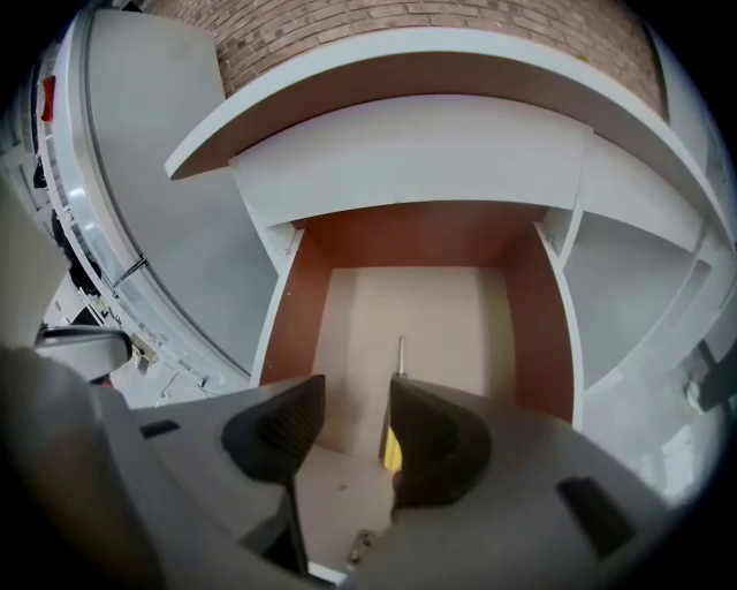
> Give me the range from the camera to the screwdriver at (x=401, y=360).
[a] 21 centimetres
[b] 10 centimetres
[a] 21 centimetres
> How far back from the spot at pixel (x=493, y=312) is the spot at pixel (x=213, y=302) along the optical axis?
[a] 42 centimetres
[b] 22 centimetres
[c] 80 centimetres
[b] 22 centimetres
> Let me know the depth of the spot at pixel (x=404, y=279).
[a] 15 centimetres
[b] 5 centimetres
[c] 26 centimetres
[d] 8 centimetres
[c] 26 centimetres
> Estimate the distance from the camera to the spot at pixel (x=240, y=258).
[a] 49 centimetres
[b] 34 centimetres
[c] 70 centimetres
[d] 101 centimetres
[a] 49 centimetres
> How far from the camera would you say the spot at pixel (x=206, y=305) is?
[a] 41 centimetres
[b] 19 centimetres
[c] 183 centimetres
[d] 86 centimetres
[a] 41 centimetres
